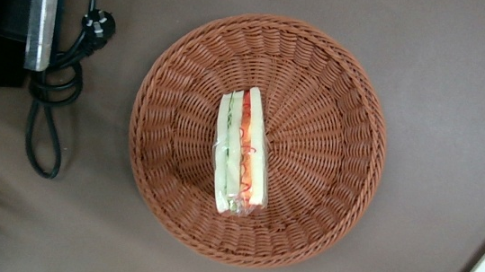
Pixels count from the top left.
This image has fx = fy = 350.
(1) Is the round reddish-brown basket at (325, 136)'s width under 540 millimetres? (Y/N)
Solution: Y
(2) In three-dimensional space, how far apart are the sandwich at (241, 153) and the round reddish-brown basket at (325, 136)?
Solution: Roughly 121 millimetres
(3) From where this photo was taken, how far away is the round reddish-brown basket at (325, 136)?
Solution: Roughly 426 millimetres
